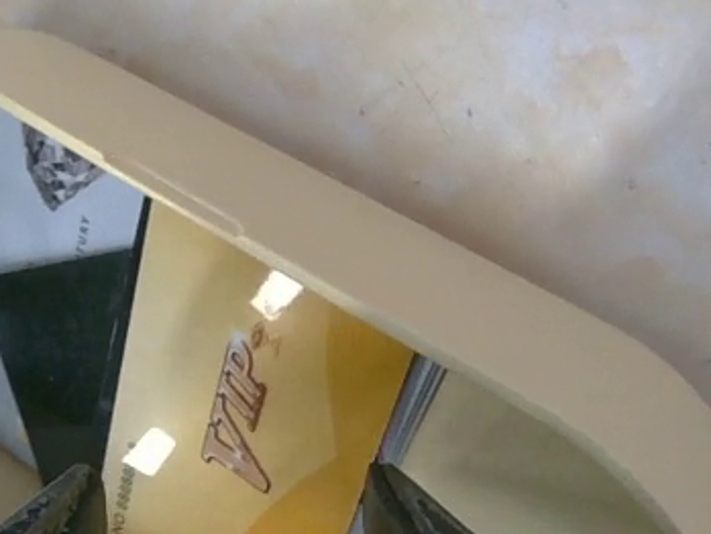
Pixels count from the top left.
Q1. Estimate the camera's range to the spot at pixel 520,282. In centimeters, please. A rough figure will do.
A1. 14 cm

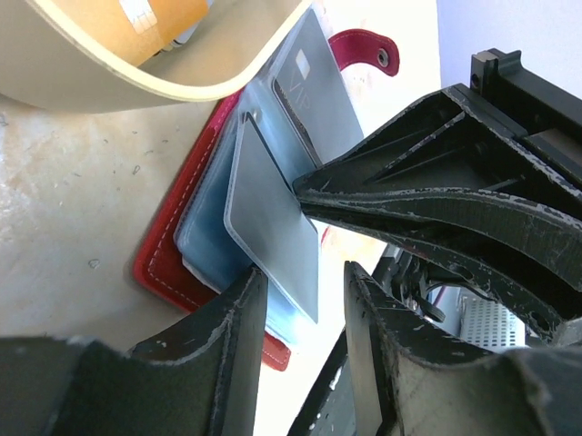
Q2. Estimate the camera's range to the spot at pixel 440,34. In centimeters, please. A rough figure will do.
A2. 60 cm

